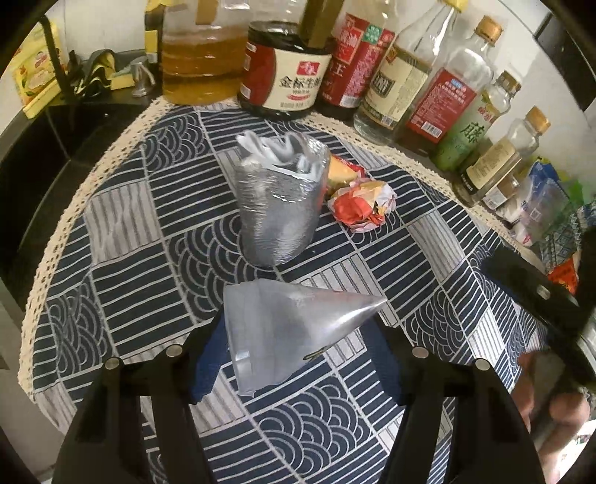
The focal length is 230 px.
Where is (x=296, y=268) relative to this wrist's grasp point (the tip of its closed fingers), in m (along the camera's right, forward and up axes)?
(-0.002, 0.052, 0.019)

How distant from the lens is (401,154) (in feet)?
0.93

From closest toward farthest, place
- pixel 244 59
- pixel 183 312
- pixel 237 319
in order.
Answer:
pixel 237 319 < pixel 183 312 < pixel 244 59

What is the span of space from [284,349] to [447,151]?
350 mm

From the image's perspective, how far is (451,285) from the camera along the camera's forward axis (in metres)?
0.22

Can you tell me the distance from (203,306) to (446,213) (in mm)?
303

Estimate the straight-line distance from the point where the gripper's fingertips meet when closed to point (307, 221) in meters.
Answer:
0.06

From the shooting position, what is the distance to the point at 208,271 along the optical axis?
16.4cm

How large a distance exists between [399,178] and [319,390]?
248 millimetres

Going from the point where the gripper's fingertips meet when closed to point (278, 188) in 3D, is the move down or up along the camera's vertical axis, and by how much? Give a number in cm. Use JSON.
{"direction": "up", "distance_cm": 6.8}

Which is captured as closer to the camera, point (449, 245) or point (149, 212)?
point (149, 212)

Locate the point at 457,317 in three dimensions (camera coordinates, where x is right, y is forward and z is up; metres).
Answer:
(0.175, 0.203, -0.076)

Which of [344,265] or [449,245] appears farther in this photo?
[449,245]

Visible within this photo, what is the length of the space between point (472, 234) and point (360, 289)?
21.8 cm

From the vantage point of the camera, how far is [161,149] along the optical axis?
194 millimetres

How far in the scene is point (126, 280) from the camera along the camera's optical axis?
143mm

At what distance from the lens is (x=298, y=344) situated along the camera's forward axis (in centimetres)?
8.9

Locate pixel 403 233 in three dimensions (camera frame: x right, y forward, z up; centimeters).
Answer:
(11.1, 22.5, 1.6)

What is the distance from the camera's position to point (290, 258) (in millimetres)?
174

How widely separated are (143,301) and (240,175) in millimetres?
118

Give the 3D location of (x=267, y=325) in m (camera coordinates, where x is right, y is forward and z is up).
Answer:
(-0.013, 0.087, -0.031)

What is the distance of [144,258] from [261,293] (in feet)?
0.40

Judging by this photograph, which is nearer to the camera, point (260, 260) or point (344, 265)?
point (260, 260)

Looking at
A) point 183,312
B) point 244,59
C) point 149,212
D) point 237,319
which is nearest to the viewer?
point 237,319

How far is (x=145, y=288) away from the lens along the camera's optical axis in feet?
0.48

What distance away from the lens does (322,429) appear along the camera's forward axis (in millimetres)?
135

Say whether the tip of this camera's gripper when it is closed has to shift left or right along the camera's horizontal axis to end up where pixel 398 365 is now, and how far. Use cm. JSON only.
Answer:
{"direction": "right", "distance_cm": 3.5}
